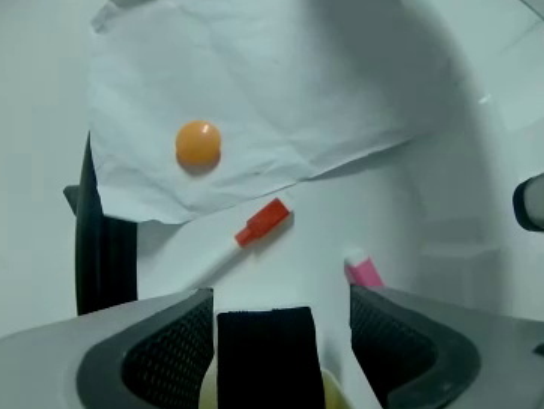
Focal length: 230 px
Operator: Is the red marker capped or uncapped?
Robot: Capped
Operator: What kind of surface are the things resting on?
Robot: They are on a smooth, glossy white surface.
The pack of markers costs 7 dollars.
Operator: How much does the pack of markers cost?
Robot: The pack of markers costs 7 dollars.
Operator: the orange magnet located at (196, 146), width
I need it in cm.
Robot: 2.9
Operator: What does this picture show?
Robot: A gripper is positioned around a black and yellow object, with a red-capped marker, a pink-tipped item, a round orange object and a sheet of white paper nearby.
